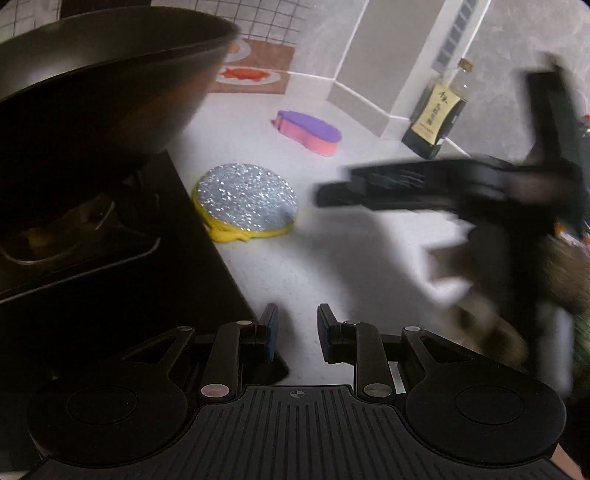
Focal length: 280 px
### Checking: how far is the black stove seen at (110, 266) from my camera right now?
roughly 18.4 centimetres

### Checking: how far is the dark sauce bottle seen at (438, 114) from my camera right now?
roughly 51.5 centimetres

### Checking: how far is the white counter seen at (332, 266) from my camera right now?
roughly 27.2 centimetres

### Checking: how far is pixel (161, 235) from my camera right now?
roughly 22.1 centimetres

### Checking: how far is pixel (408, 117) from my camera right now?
roughly 58.1 centimetres

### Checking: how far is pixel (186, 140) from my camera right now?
roughly 34.1 centimetres

